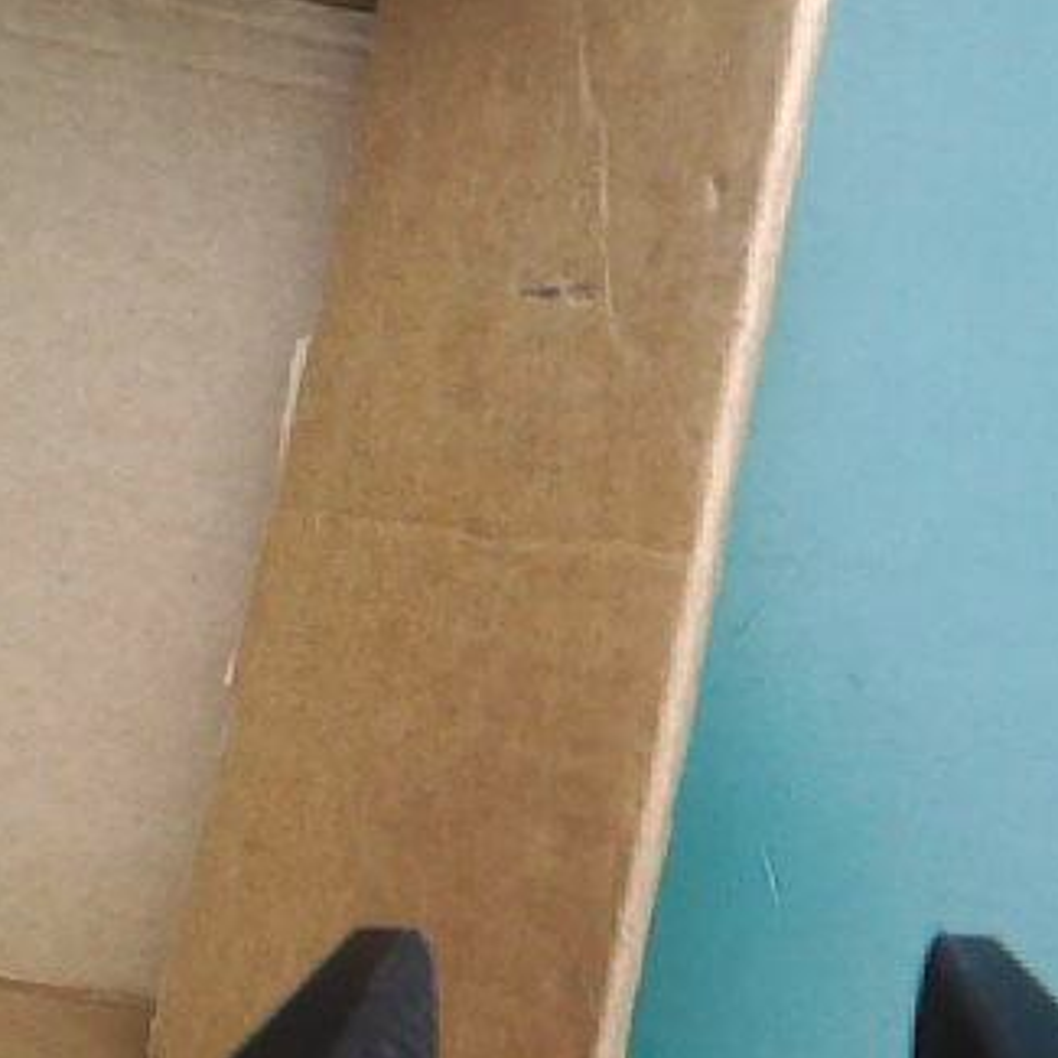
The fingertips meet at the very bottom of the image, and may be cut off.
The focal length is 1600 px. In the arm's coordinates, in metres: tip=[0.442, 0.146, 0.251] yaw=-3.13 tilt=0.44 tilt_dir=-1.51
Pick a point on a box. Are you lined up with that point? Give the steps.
Box: at (4, 799)
Where the gripper would land: (682, 879)
Gap right in the image ≈ -0.114 m
Gap up in the image ≈ 0.012 m
Image right, in the arm's axes = (cos(yaw), sin(yaw)) = (cos(-3.13), sin(-3.13)) = (-1.000, -0.012)
Image up, in the arm's axes = (-sin(yaw), cos(yaw)) = (0.012, -1.000)
Move = gap right × image right + gap up × image up = -0.114 × (-1.000, -0.012) + 0.012 × (0.012, -1.000) = (0.114, -0.011) m
Goal = tip + move = (0.442, 0.146) + (0.114, -0.011) = (0.556, 0.135) m
Distance to move = √(0.114² + (-0.011)²) = 0.115 m
Lined up (within 0.02 m)? 0.115 ≥ 0.02, so no
